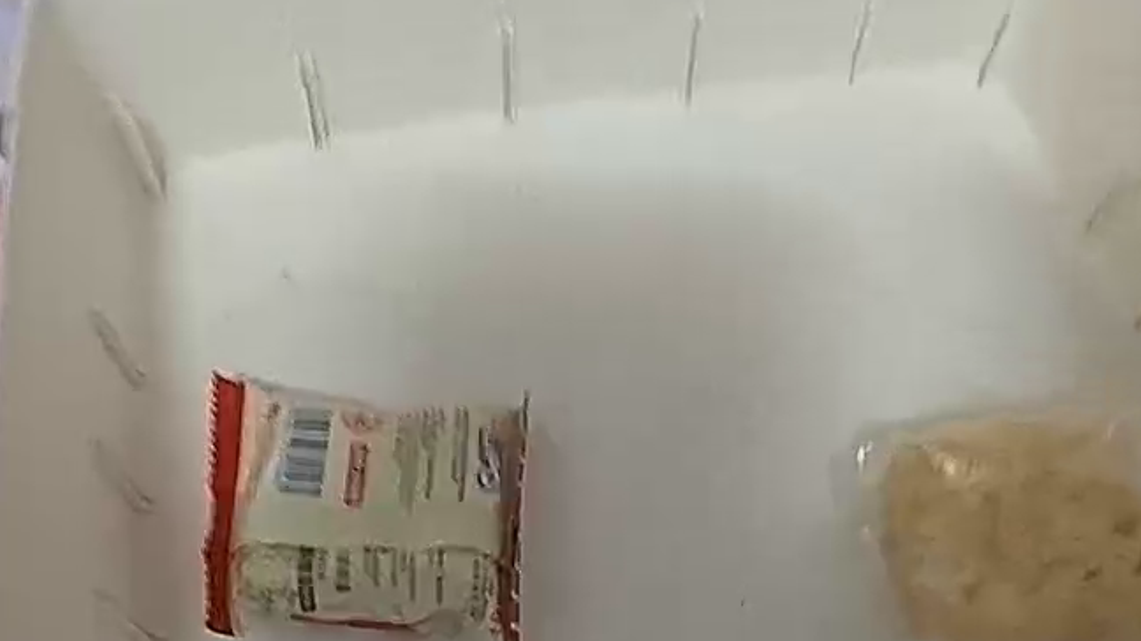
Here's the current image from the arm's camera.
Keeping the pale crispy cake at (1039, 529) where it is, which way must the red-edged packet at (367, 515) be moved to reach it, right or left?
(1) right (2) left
(1) right
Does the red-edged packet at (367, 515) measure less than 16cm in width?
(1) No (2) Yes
(2) Yes
